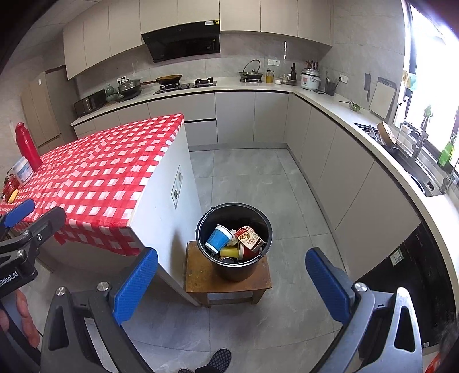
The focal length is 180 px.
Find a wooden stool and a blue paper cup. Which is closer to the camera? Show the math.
Wooden stool: pixel (201, 280), depth: about 65.9 cm
Blue paper cup: pixel (219, 239), depth: about 56.9 cm
Comparison: 56.9 < 65.9
Answer: blue paper cup
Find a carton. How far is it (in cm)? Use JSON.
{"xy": [250, 237], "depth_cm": 59.1}
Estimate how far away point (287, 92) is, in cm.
161.0
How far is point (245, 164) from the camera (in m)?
1.90
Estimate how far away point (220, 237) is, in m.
0.57
